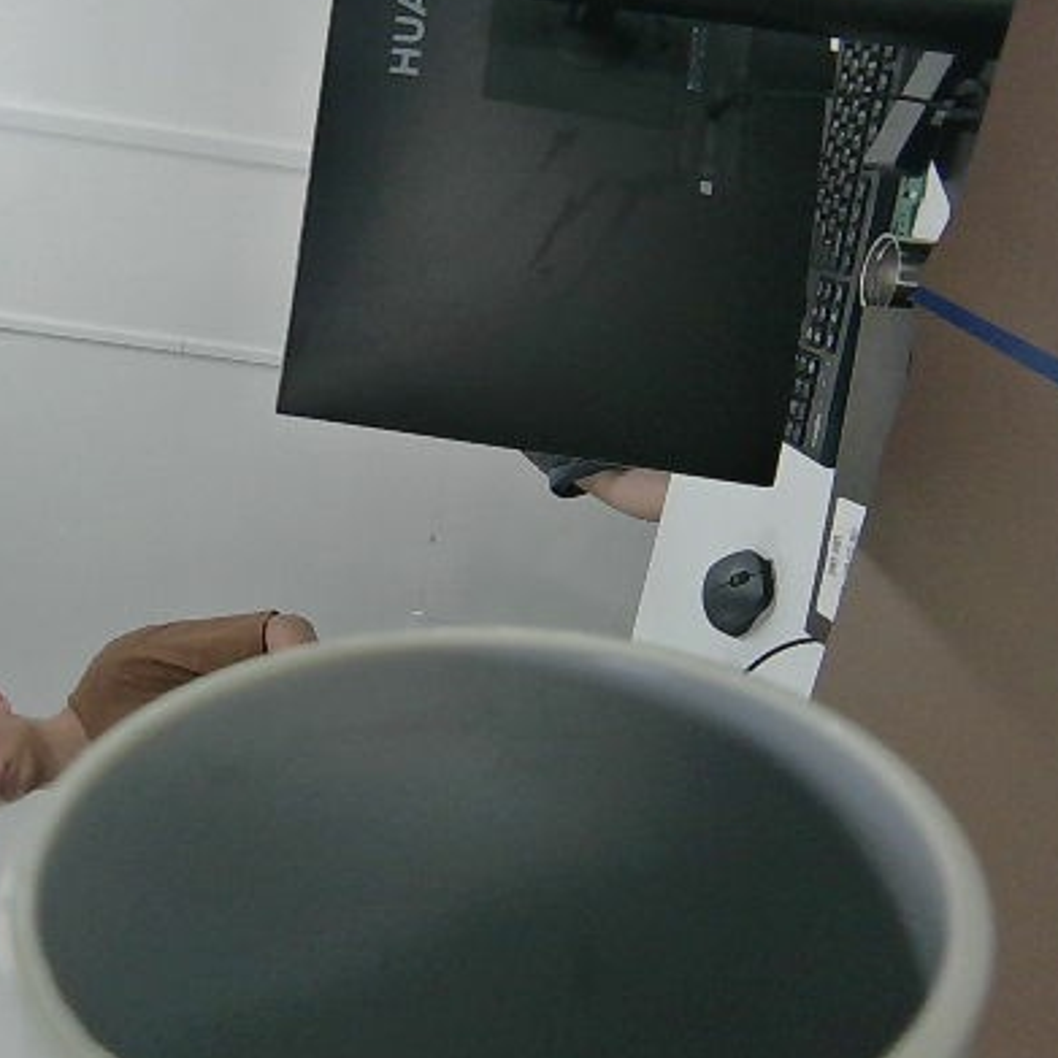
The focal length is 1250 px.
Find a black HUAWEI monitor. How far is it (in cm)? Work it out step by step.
Position in the image: (583, 136)
Edges: (322, 70), (821, 139)
Apparent span = √((821 - 322)² + (139 - 70)²) = 504 px
Physical span ≈ 31.7 cm
Distance = focal length · physical span / apparent span = 1250 · 31.7 / 504 = 78.6 cm
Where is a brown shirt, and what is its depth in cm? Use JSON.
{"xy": [104, 702], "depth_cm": 204.4}
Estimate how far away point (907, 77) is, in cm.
92.8
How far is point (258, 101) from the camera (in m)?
2.513
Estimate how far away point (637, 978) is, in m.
0.163
